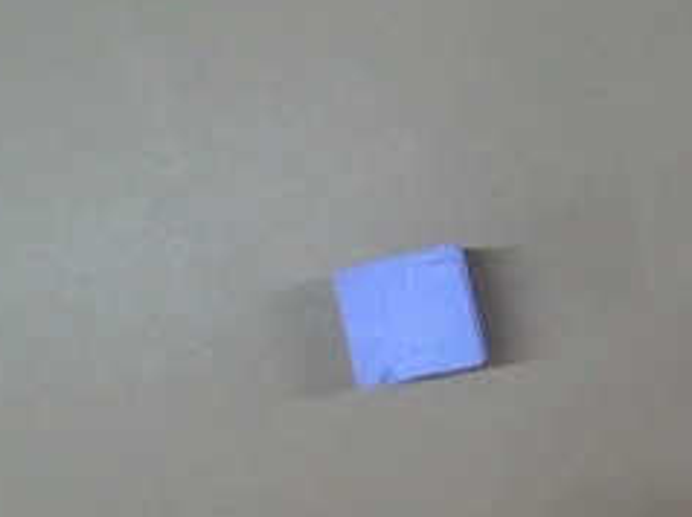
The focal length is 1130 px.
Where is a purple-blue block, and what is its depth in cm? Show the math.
Location: (405, 306)
Opposite edges: (346, 330), (472, 304)
Apparent size = √((472 − 346)² + (330 − 304)²) = 129 px
Real size ≈ 6.1 cm
Distance = focal length × real size ÷ apparent size = 1130 × 6.1 ÷ 129 = 53.4 cm
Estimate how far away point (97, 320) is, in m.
0.610
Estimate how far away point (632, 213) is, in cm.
58.7
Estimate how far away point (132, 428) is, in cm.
61.7
